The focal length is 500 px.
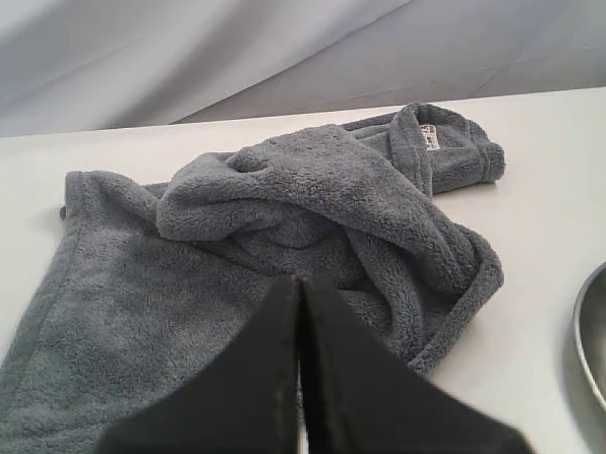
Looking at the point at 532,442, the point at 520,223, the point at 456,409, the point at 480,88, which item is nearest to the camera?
the point at 456,409

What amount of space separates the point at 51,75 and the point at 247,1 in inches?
16.82

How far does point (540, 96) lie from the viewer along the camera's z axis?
658 millimetres

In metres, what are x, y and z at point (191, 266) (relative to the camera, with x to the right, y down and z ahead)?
(-0.090, 0.032, 0.404)

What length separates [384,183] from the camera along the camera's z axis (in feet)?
1.186

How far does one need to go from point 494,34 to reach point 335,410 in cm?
113.7

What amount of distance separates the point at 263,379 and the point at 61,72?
1.103 metres

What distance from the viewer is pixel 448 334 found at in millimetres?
312

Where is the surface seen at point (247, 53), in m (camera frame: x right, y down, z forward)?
(-0.115, -0.362, 1.023)

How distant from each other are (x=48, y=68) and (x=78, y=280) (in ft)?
2.517

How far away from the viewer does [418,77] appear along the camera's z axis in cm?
108.8

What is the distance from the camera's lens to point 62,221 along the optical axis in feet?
1.637

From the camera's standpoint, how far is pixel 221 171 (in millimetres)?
382

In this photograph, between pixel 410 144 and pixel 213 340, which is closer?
pixel 213 340

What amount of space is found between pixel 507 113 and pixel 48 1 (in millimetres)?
841

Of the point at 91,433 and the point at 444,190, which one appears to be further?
the point at 444,190

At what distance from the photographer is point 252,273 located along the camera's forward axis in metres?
0.385

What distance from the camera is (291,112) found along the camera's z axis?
1.114 m

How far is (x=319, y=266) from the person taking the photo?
1.206 feet

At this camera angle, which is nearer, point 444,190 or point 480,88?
point 444,190

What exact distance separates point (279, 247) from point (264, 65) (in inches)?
29.89

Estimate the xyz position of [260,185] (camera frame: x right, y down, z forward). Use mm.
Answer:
(-30, -30, 352)

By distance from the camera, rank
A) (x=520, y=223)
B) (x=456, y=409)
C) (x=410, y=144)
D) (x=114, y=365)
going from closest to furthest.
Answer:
(x=456, y=409)
(x=114, y=365)
(x=520, y=223)
(x=410, y=144)
